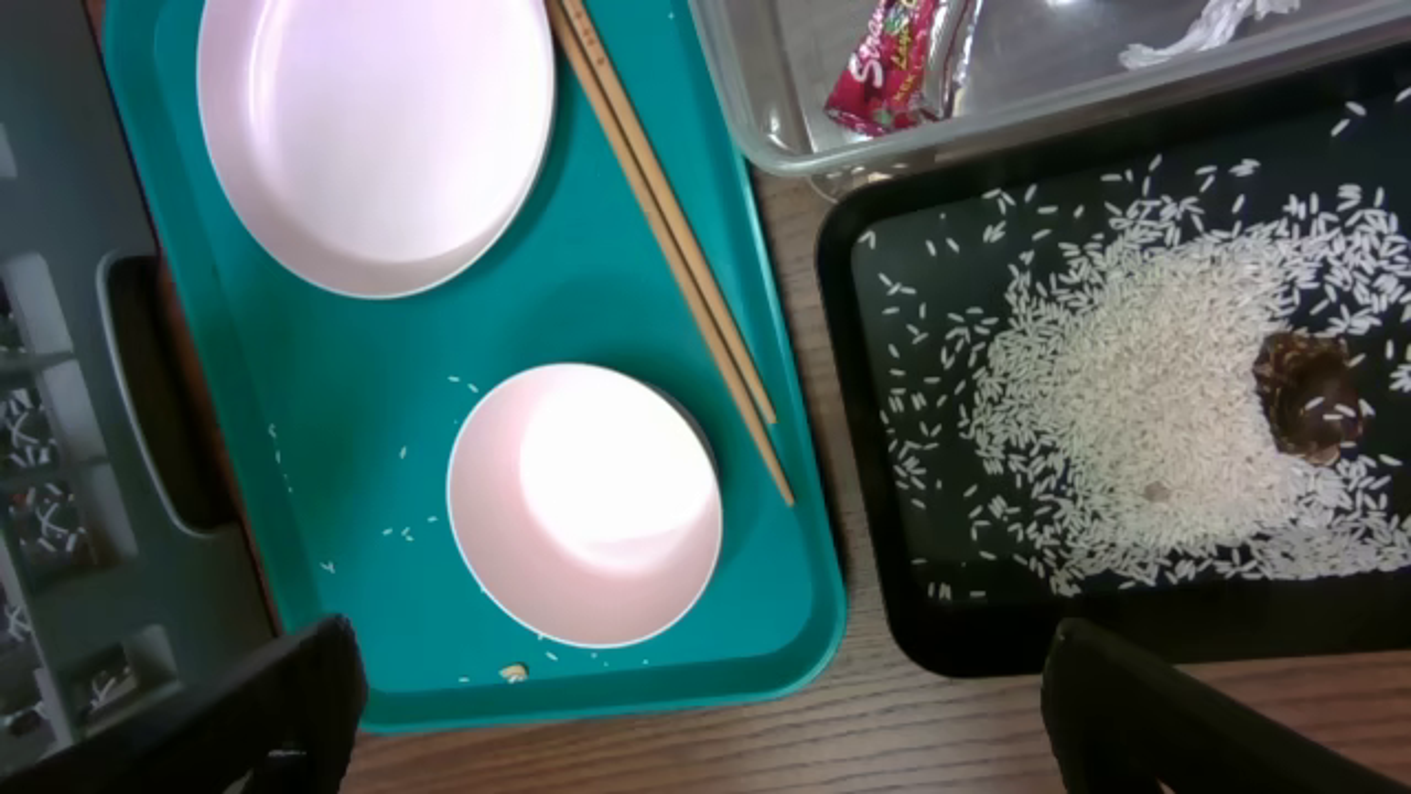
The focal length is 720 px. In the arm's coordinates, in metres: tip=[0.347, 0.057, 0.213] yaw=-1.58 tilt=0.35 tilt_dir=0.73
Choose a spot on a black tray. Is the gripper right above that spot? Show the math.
Black tray: pixel (1226, 618)
Going straight down, the gripper lands at: (825, 395)
Gap right in the picture ≈ 0.154 m
Gap up in the picture ≈ -0.077 m
Picture right, in the arm's axes = (cos(yaw), sin(yaw)) = (cos(-1.58), sin(-1.58)) = (-0.009, -1.000)
Picture up, in the arm's axes = (-sin(yaw), cos(yaw)) = (1.000, -0.009)
Move = gap right × picture right + gap up × picture up = 0.154 × (-0.009, -1.000) + (-0.077) × (1.000, -0.009) = (-0.078, -0.153) m
Target = tip + move = (0.347, 0.057) + (-0.078, -0.153) = (0.269, -0.096) m
Distance to move = √((-0.078)² + (-0.153)²) = 0.172 m
Lined up (within 0.02 m)? 0.172 ≥ 0.02, so no
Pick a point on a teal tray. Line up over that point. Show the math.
Teal tray: pixel (331, 367)
Going straight down, the gripper lands at: (825, 395)
Gap right in the picture ≈ -0.250 m
Gap up in the picture ≈ 0.001 m
Picture right, in the arm's axes = (cos(yaw), sin(yaw)) = (cos(-1.58), sin(-1.58)) = (-0.009, -1.000)
Picture up, in the arm's axes = (-sin(yaw), cos(yaw)) = (1.000, -0.009)
Move = gap right × picture right + gap up × picture up = -0.250 × (-0.009, -1.000) + 0.001 × (1.000, -0.009) = (0.003, 0.250) m
Target = tip + move = (0.347, 0.057) + (0.003, 0.250) = (0.350, 0.307) m
Distance to move = √(0.003² + 0.250²) = 0.250 m
Already lined up (within 0.02 m)? 0.250 ≥ 0.02, so no
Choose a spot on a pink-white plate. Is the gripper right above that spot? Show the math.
Pink-white plate: pixel (375, 100)
Going straight down, the gripper lands at: (825, 395)
Gap right in the picture ≈ -0.213 m
Gap up in the picture ≈ 0.128 m
Picture right, in the arm's axes = (cos(yaw), sin(yaw)) = (cos(-1.58), sin(-1.58)) = (-0.009, -1.000)
Picture up, in the arm's axes = (-sin(yaw), cos(yaw)) = (1.000, -0.009)
Move = gap right × picture right + gap up × picture up = -0.213 × (-0.009, -1.000) + 0.128 × (1.000, -0.009) = (0.130, 0.212) m
Target = tip + move = (0.347, 0.057) + (0.130, 0.212) = (0.477, 0.269) m
Distance to move = √(0.130² + 0.212²) = 0.249 m
Lined up (within 0.02 m)? 0.249 ≥ 0.02, so no
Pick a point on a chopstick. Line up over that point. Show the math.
Chopstick: pixel (633, 173)
Going straight down, the gripper lands at: (825, 395)
Gap right in the picture ≈ -0.084 m
Gap up in the picture ≈ 0.091 m
Picture right, in the arm's axes = (cos(yaw), sin(yaw)) = (cos(-1.58), sin(-1.58)) = (-0.009, -1.000)
Picture up, in the arm's axes = (-sin(yaw), cos(yaw)) = (1.000, -0.009)
Move = gap right × picture right + gap up × picture up = -0.084 × (-0.009, -1.000) + 0.091 × (1.000, -0.009) = (0.092, 0.083) m
Target = tip + move = (0.347, 0.057) + (0.092, 0.083) = (0.439, 0.140) m
Distance to move = √(0.092² + 0.083²) = 0.124 m
Already lined up (within 0.02 m)? 0.124 ≥ 0.02, so no
